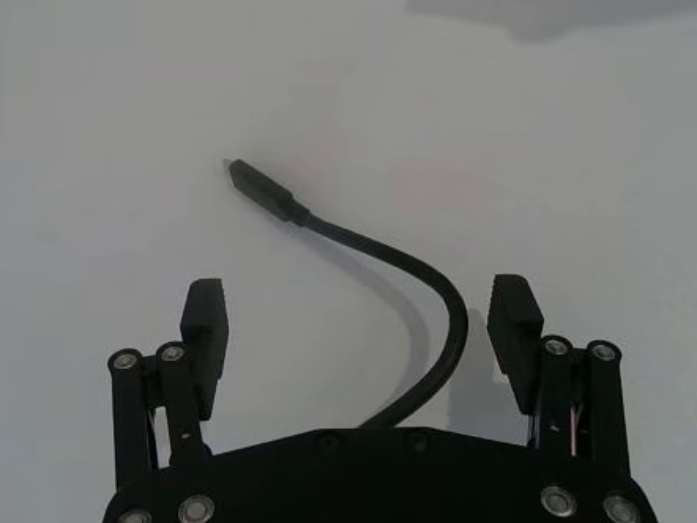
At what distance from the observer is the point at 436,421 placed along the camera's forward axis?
0.201m

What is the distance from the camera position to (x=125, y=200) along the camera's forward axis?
269 millimetres

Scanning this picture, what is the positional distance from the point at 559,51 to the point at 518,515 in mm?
181

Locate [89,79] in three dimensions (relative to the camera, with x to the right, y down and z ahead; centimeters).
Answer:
(-12.7, -8.9, 29.7)

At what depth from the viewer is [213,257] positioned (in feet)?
0.811

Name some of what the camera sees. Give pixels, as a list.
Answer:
- data cable (456, 314)

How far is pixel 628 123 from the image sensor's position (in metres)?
0.212

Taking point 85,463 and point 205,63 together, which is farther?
point 205,63

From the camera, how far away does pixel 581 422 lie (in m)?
0.138

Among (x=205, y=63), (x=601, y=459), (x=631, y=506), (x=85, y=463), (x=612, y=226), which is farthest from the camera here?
(x=205, y=63)

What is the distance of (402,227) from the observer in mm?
224

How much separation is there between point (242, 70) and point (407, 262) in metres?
0.121

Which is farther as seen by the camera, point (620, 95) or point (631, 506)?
point (620, 95)

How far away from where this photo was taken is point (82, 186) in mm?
278

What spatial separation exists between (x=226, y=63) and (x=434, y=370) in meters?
0.166

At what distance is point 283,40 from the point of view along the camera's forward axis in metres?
0.267

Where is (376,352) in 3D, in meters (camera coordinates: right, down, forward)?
(0.009, 0.031, 0.216)

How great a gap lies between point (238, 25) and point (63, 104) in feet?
0.317
